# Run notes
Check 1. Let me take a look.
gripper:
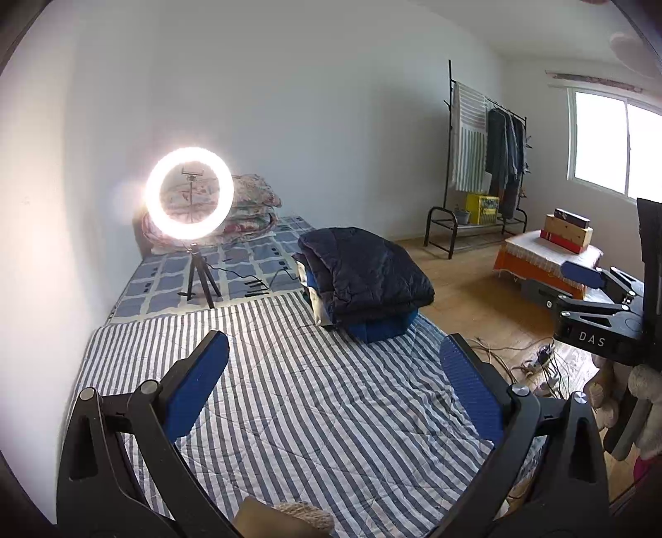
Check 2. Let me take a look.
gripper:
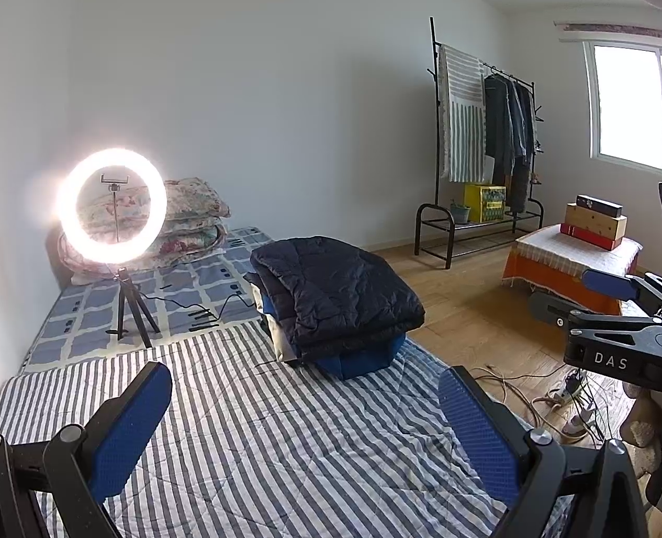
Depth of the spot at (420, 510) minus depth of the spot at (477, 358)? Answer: -31.0 in
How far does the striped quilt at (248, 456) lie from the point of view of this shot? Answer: 16.2 in
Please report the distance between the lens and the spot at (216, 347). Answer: 27.1 in
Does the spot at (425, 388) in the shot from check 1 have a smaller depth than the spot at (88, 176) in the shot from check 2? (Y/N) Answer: Y
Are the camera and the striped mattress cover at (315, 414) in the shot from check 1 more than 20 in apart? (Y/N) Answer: N
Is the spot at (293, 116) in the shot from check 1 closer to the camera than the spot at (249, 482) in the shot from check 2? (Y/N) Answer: N
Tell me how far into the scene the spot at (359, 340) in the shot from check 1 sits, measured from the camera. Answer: 23.8 in
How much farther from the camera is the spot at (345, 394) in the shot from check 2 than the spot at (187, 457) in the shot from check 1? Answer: 11.4 in
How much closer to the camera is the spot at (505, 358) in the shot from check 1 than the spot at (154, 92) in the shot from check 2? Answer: 17.9 in
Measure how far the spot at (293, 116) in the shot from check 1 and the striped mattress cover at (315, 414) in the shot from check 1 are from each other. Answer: 68.4 in
